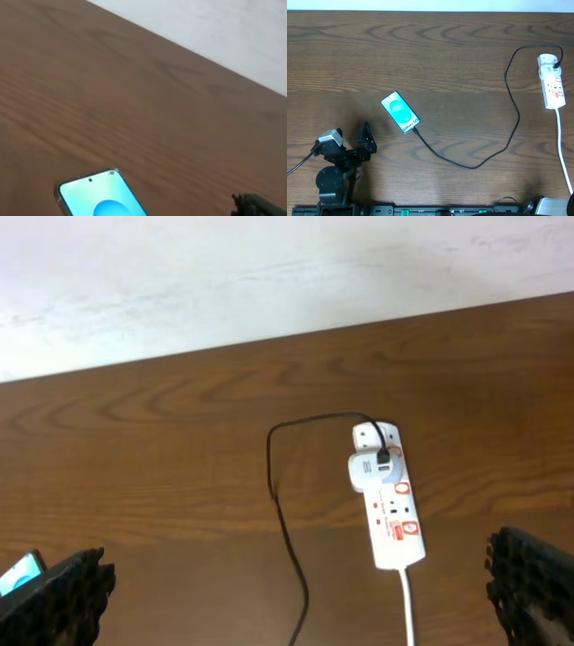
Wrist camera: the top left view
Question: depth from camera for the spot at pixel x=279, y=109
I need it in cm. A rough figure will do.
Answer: 68 centimetres.

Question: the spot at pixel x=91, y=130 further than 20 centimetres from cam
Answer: Yes.

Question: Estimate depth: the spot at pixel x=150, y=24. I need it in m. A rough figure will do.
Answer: 0.63 metres.

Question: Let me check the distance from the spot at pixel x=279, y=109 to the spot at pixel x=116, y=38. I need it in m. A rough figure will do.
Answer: 0.32 metres.

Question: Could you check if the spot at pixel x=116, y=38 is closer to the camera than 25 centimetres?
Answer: No.

